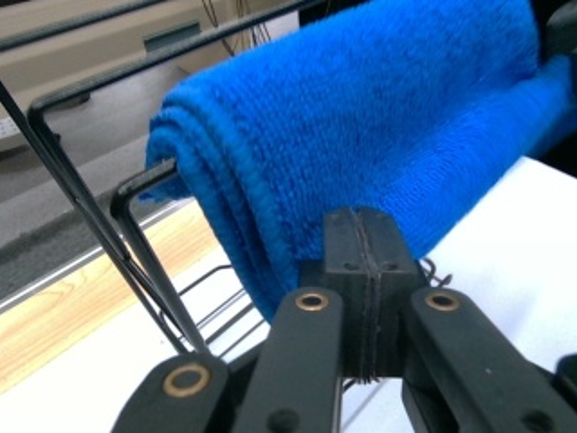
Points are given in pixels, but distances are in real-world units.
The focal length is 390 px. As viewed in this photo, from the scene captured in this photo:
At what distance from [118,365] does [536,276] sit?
1.286 feet

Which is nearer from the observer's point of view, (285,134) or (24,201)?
(285,134)

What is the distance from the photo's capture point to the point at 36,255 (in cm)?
123.9

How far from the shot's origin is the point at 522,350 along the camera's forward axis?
0.319 m

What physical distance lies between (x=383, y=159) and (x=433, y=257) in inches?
11.70

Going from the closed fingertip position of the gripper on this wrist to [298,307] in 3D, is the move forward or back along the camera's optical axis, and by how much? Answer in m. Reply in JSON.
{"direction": "back", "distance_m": 0.047}

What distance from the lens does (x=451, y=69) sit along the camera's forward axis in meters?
0.134

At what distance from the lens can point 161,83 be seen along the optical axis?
192.1 centimetres

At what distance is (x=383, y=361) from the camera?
0.264ft

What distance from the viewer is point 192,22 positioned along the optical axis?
1375mm

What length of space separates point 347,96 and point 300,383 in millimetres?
90

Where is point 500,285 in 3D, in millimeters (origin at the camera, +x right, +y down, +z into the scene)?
(205, 67, 363)

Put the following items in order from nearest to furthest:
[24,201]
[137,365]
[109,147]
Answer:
1. [137,365]
2. [24,201]
3. [109,147]

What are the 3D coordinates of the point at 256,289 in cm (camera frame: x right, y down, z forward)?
(-0.8, 2.0, 10.6)

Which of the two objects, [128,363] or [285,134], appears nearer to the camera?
[285,134]

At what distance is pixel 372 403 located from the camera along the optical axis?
300 millimetres

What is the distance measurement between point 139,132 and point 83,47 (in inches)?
18.77

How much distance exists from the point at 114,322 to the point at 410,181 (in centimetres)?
32.3

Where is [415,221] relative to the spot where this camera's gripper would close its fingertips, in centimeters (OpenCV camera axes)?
(2.1, -0.6, 0.3)

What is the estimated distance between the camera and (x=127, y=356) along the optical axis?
34.0cm

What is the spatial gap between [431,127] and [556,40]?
0.221ft

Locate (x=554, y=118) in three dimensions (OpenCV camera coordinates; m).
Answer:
(0.106, -0.039, 0.148)

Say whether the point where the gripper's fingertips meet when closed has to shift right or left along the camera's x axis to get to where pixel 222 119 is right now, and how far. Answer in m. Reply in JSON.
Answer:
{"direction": "left", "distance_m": 0.034}

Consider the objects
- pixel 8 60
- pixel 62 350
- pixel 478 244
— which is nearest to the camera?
pixel 62 350

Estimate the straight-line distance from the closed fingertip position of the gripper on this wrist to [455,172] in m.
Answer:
0.052

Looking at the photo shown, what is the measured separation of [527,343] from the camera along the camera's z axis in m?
0.322

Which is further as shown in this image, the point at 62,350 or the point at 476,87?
the point at 62,350
